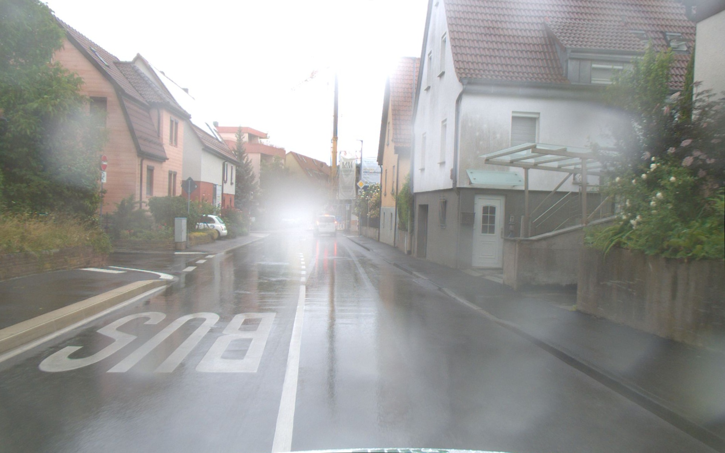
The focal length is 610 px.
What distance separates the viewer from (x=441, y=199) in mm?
20680

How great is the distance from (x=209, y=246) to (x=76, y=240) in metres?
15.0

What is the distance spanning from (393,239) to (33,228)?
2212cm

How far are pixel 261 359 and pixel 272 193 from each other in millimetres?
68836

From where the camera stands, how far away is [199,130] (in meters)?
44.4

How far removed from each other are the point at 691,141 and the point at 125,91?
83.0 feet

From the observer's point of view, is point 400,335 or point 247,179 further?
point 247,179

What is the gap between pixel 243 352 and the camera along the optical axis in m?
6.95

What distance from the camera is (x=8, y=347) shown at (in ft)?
22.1

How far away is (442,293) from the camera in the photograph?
13048 mm

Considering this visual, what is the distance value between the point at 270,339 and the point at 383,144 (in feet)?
106

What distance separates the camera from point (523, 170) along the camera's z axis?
17996mm

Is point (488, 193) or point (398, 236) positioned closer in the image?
point (488, 193)

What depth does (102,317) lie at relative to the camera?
935 centimetres

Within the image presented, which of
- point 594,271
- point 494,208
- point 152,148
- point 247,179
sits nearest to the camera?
point 594,271

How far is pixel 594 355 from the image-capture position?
6560mm

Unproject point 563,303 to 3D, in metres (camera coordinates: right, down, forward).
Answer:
(3.41, 1.35, 10.66)

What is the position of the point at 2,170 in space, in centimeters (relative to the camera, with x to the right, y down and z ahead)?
(-882, -119, 1469)

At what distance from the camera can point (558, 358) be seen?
6872mm

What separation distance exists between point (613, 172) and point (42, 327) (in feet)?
26.7

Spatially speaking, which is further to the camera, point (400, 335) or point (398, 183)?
point (398, 183)

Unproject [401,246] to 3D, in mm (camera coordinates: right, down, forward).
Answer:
(1630, 1111, 29603)

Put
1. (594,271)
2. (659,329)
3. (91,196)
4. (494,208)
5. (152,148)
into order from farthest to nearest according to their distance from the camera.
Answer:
1. (152,148)
2. (494,208)
3. (91,196)
4. (594,271)
5. (659,329)
